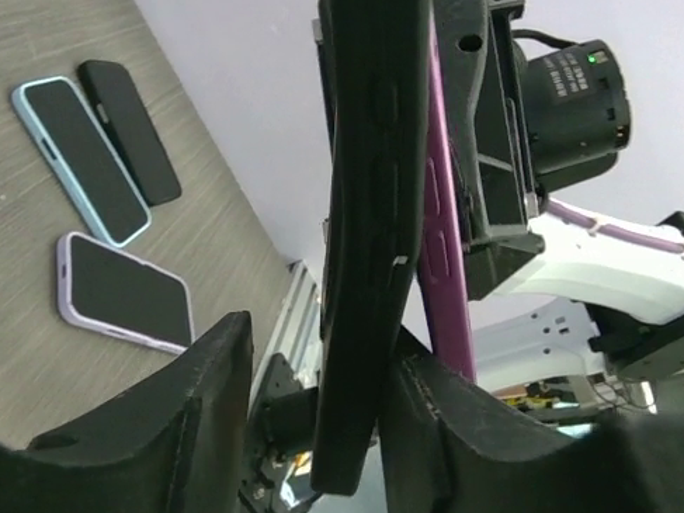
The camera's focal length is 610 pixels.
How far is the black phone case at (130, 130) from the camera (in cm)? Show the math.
Actual size: about 15.1 cm
Edge pixels: (96, 60), (166, 201)
Size in the image = sqrt((166 - 96)^2 + (201 - 60)^2) = 157 px
Distance = focal length * actual size / size in the image = 610 * 15.1 / 157 = 58.7 cm
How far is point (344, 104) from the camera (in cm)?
8.3
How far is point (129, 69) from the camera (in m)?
0.662
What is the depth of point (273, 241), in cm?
87.9
